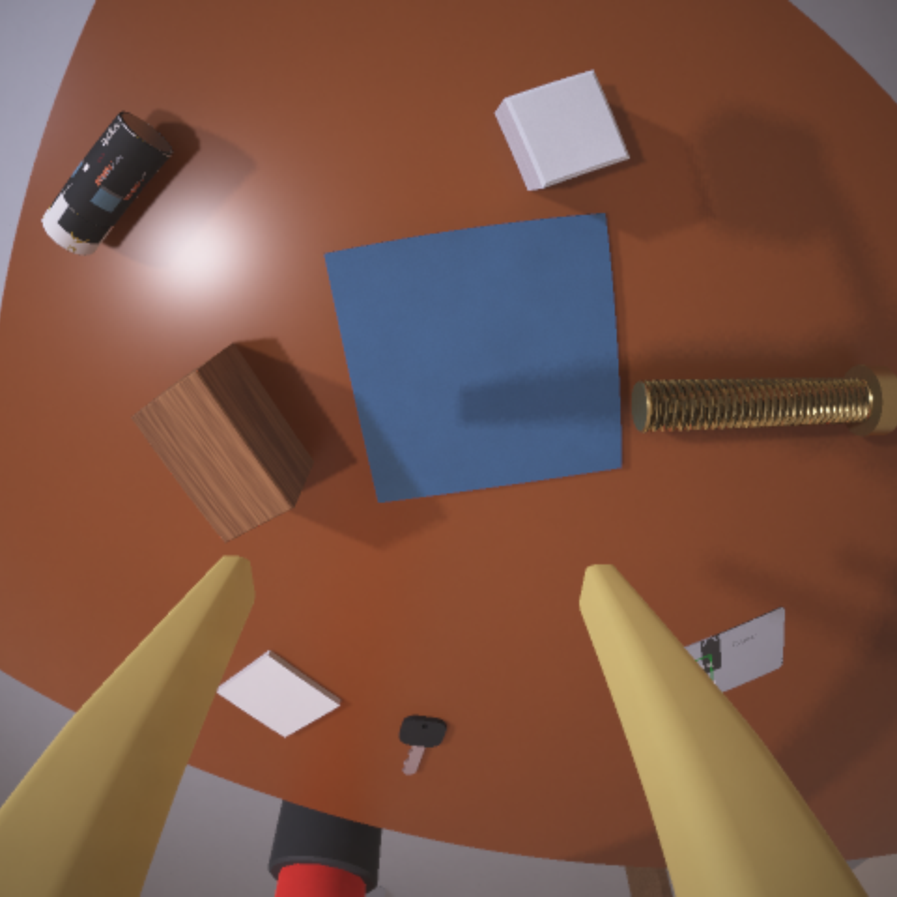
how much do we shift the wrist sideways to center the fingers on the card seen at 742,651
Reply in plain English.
About 7.2 inches to the right.

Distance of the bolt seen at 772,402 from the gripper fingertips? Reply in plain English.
Distance is 6.3 inches.

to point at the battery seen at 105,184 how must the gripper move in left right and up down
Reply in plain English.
I'd say 4.3 inches to the left and 3.8 inches up.

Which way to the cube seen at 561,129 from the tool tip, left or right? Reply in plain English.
Right, I think.

